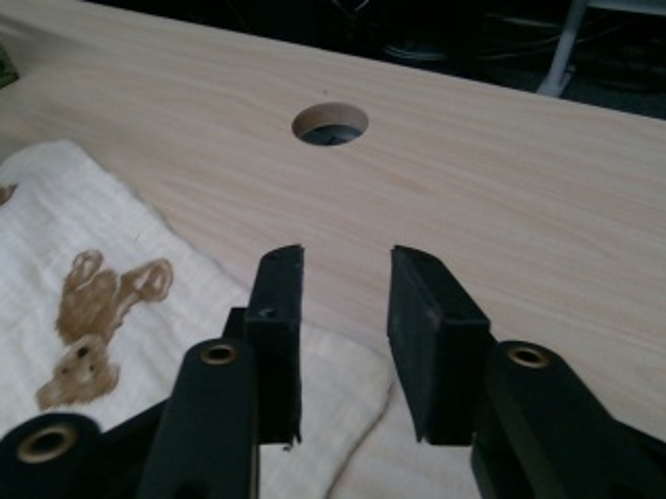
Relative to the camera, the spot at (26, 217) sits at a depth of 0.25 m.
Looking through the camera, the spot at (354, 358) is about 0.19 m away.
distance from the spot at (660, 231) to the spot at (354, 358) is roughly 0.15 m
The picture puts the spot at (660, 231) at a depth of 0.22 m.
